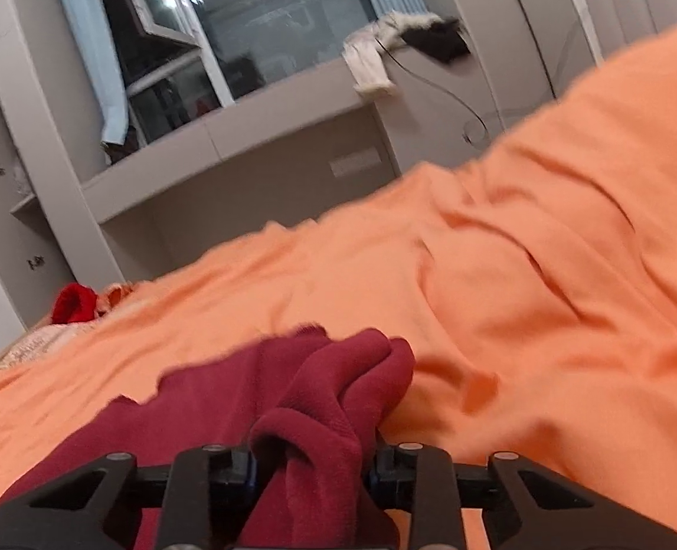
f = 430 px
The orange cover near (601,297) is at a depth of 10.0 in.
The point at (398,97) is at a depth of 63.2 in.
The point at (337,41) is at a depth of 90.4 in.
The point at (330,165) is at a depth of 87.6 in.
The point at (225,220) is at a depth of 91.5 in.
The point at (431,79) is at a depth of 62.0 in.
